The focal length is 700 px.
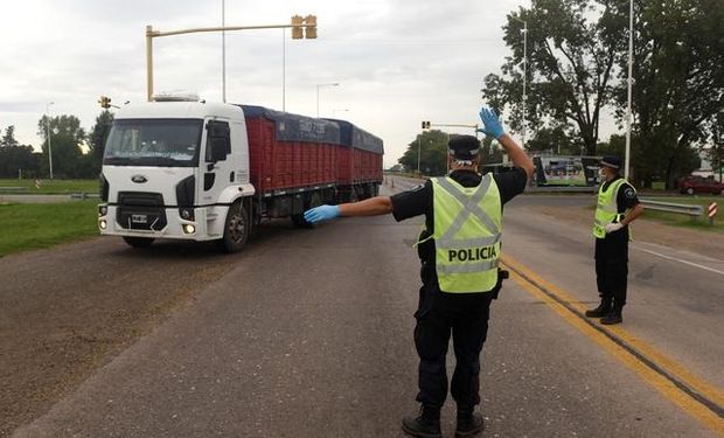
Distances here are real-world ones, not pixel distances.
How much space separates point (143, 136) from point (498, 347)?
8.33 metres

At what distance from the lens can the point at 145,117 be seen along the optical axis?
12.4 metres

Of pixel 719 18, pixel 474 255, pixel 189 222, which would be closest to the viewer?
pixel 474 255

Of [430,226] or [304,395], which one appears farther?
[304,395]

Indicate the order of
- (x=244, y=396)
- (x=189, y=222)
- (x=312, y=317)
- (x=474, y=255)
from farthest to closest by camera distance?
(x=189, y=222)
(x=312, y=317)
(x=244, y=396)
(x=474, y=255)

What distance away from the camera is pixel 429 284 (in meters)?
4.02

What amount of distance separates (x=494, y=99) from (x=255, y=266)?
164 feet

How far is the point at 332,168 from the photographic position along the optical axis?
829 inches

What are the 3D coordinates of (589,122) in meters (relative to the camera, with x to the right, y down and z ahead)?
(17.95, -7.66, 55.22)

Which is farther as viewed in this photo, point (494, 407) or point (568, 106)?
point (568, 106)

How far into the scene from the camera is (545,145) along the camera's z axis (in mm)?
57969

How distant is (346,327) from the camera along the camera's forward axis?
22.3 ft

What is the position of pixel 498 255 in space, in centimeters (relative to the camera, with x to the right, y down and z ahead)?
(79, 21, 405)

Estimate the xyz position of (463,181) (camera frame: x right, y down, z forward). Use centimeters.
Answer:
(58, -21, 399)

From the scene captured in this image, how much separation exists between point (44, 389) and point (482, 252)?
3.15 m

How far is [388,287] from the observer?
9141mm

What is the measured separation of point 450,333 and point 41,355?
353 cm

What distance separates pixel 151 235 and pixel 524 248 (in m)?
7.36

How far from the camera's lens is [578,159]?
51.2 metres

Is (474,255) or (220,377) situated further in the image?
(220,377)

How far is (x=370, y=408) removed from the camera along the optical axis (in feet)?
14.8

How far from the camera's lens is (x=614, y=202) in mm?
7195

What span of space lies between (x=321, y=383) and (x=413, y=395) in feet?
2.26
